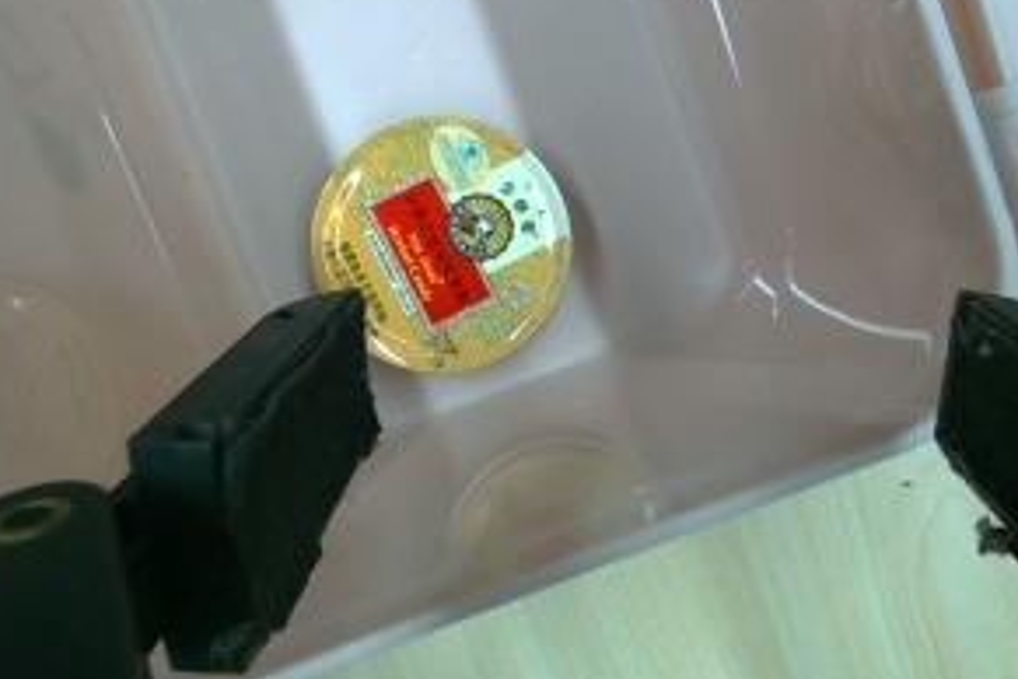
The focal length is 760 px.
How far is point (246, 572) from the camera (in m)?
0.068
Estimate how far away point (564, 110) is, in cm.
23.0
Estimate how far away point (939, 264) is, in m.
0.120
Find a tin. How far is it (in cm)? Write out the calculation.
Position in the image: (442, 243)
Opposite edges: (365, 141), (523, 341)
Span in the image = sqrt((523 - 365)**2 + (341 - 141)**2) = 255 px
Actual span ~ 6.9 cm
Distance = focal length * actual span / span in the image = 760 * 6.9 / 255 = 20.6 cm
